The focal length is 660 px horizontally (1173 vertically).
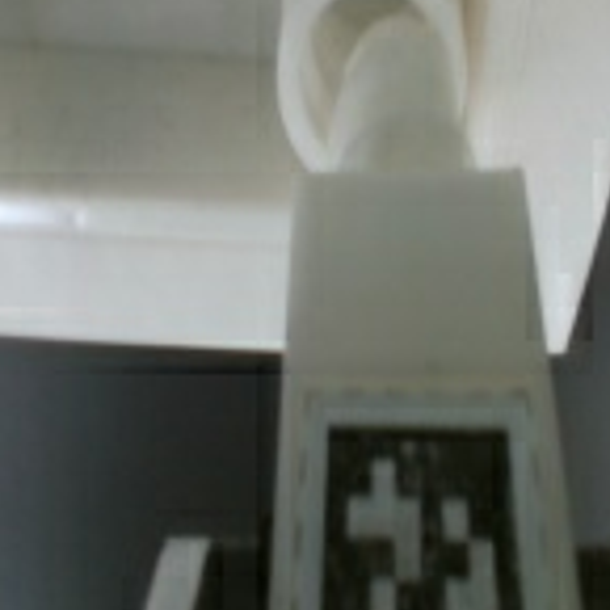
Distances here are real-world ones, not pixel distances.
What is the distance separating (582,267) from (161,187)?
0.087m

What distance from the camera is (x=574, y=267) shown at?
13.5cm

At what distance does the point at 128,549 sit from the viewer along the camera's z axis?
26.7cm

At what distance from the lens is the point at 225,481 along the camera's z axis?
0.787ft

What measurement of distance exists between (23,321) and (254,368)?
0.071m

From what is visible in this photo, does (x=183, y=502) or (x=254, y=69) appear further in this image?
(x=183, y=502)

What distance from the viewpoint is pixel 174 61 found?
15.0 centimetres

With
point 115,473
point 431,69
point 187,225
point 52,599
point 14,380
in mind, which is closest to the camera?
point 431,69

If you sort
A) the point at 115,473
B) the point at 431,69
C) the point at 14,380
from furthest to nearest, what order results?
1. the point at 115,473
2. the point at 14,380
3. the point at 431,69

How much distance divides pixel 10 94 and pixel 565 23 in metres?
0.114

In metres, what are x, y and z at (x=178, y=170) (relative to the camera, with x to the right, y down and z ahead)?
(-0.026, -0.016, 0.138)

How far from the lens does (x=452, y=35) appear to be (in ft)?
0.358

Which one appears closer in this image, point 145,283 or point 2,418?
point 145,283

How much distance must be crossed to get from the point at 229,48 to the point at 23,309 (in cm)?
5.6

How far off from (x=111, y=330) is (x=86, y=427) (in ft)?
0.271

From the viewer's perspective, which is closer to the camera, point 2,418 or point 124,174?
point 124,174

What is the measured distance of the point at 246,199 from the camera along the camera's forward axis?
0.135 metres

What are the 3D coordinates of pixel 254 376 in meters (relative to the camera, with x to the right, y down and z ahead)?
(-0.016, 0.012, 0.210)

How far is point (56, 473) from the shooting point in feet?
0.802

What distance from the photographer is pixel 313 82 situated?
0.397 feet

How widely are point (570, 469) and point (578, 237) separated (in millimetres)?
105

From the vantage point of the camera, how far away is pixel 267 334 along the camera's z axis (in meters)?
0.151

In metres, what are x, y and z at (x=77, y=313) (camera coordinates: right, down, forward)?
(-0.050, 0.001, 0.153)
